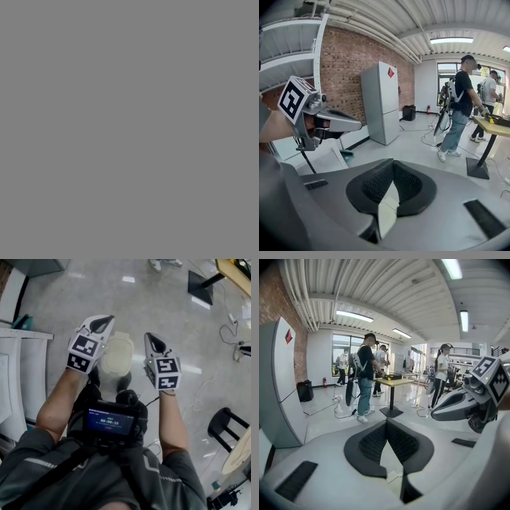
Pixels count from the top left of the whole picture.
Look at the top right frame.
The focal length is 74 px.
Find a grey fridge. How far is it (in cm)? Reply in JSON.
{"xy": [382, 101], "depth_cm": 114.1}
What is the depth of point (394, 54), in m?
1.936
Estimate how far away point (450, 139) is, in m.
0.916
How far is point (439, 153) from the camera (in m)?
1.075
